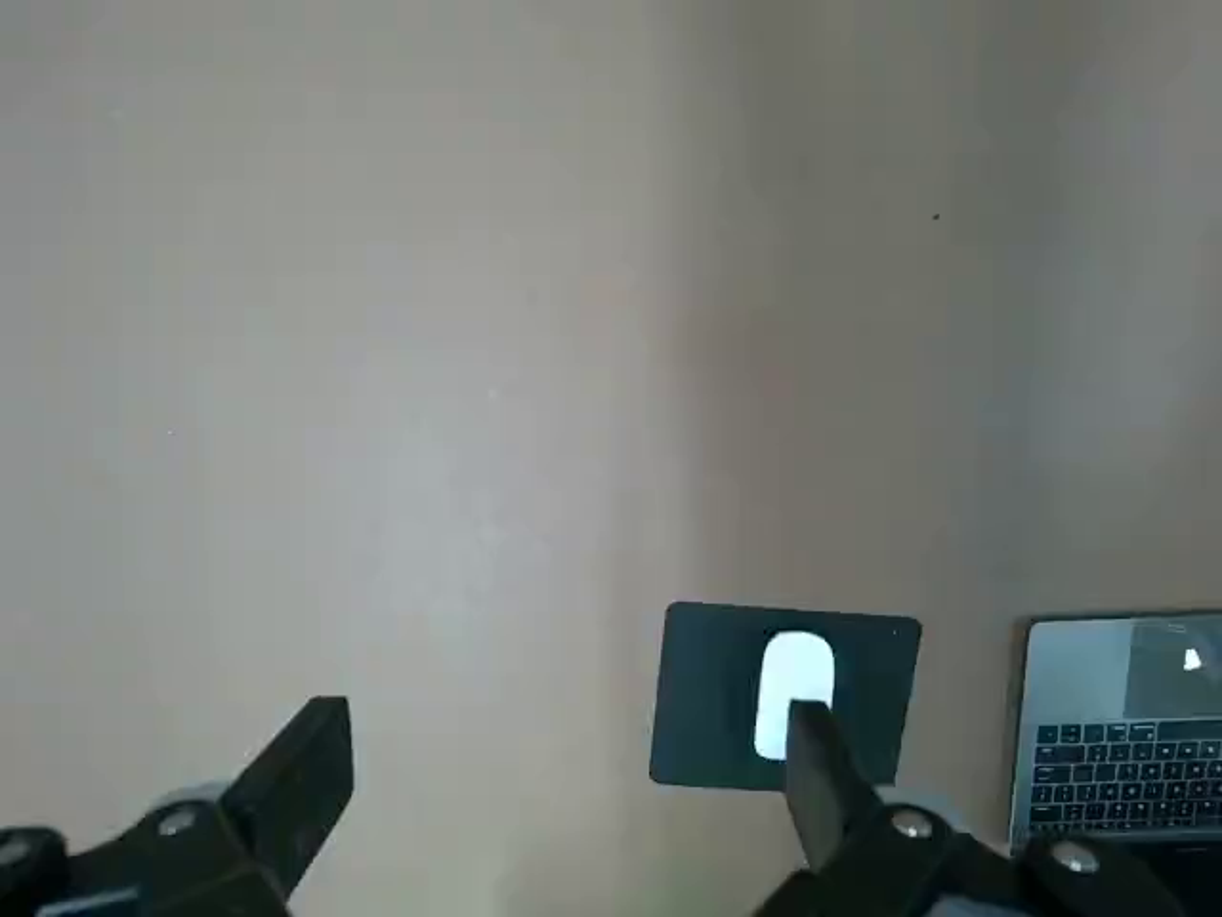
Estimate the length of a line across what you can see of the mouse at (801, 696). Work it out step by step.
Actual size ~ 5.9 cm
Endpoints: (758, 692), (830, 700)
Size in pixels = sqrt((830 - 758)**2 + (700 - 692)**2) = 72 px
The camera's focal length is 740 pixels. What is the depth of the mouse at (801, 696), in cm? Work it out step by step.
Depth = focal length * actual size / size in pixels = 740 * 5.9 / 72 = 60.6 cm
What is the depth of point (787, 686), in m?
0.594
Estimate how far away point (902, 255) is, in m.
0.536
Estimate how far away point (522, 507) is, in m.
0.571
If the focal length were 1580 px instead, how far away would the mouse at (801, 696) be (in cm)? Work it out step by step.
Depth = focal length * actual size / size in pixels = 1580 * 5.9 / 72 = 129.5 cm
